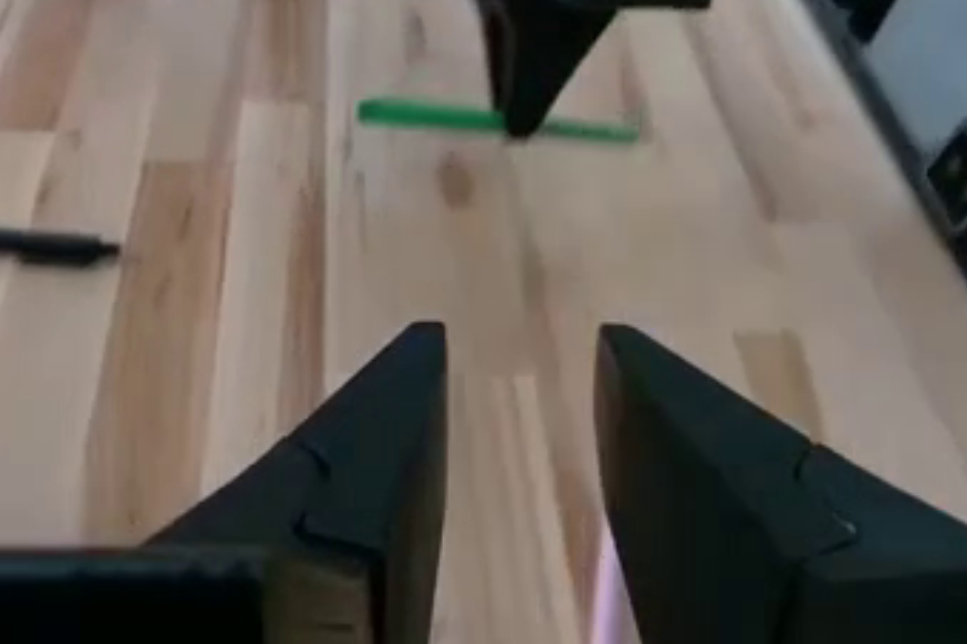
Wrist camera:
Q: If I stand where the camera is, which way do I move my hand to go from the green pen at <383, 112> to the black pen at <35, 246>, left or right?
A: Left
Q: If the green pen at <383, 112> drifted to the left in the image and the black pen at <35, 246> didn't move, would the two get closer horizontally?
A: Yes
